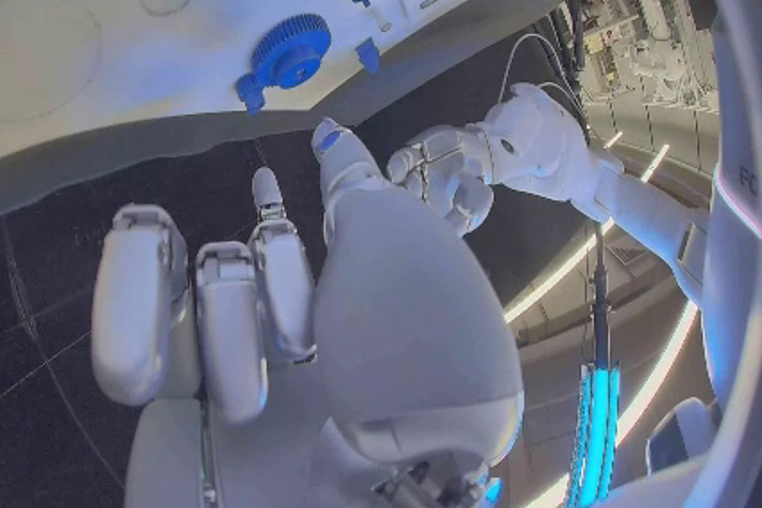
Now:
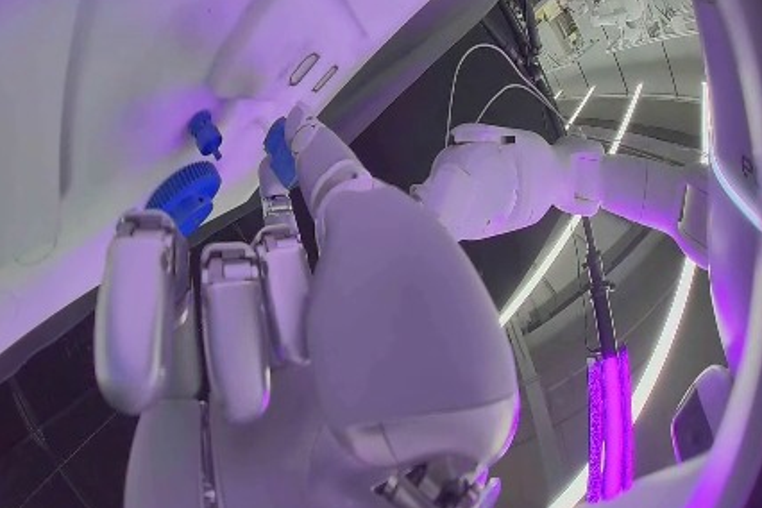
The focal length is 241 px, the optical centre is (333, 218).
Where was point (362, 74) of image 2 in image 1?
[444, 19]
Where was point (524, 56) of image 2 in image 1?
[568, 69]
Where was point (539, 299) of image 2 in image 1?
[531, 321]
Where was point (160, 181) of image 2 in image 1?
[291, 10]
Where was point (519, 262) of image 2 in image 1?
[524, 271]
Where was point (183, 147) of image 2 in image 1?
out of view
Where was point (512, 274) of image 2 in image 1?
[515, 281]
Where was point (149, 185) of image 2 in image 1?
[285, 6]
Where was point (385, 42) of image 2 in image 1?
out of view
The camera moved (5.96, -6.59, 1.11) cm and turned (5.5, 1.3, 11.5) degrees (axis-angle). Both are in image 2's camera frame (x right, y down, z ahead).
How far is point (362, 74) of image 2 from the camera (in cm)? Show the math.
Match in image 1: (444, 19)
Lens distortion: too large to triangulate
Depth by eye ≈ 25.1 cm
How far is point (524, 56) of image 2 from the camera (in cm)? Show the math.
Match in image 1: (568, 69)
Lens distortion: too large to triangulate
Depth by eye ≈ 48.9 cm
